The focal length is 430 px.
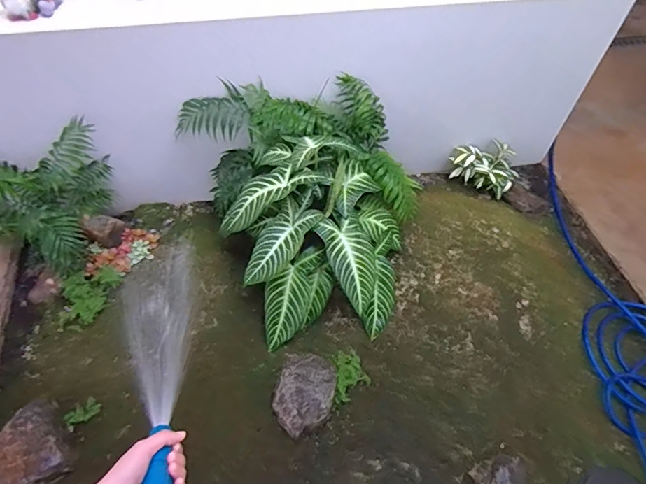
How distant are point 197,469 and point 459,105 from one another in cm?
157.2

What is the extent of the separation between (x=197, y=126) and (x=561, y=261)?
56.59 inches

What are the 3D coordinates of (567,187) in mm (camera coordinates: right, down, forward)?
(1078, -243, 1931)

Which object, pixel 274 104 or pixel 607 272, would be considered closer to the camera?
pixel 274 104

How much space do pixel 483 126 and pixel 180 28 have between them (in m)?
1.199

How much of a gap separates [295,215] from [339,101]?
0.486 m

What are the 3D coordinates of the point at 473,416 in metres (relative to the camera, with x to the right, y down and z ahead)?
(0.446, 0.519, 1.292)

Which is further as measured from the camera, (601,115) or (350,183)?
(601,115)

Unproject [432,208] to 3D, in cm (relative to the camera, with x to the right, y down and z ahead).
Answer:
(41.3, -12.8, 163.9)

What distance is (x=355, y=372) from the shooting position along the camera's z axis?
1.327 m

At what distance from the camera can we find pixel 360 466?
1.246 metres

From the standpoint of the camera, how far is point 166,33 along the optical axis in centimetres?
139.6

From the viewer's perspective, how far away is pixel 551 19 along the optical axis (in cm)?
152.5

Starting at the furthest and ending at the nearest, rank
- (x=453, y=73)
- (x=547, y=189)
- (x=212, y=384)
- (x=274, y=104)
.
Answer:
1. (x=547, y=189)
2. (x=453, y=73)
3. (x=274, y=104)
4. (x=212, y=384)

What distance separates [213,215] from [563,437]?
1.468m

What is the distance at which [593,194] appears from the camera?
188.8 centimetres

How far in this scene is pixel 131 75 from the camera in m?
1.471

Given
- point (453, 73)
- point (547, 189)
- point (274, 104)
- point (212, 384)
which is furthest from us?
point (547, 189)

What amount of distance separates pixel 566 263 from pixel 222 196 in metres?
1.323

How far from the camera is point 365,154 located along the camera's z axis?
154.7cm

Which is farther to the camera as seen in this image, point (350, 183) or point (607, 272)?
point (607, 272)

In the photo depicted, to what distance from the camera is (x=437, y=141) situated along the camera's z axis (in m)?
1.817

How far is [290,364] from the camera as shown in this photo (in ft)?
4.455
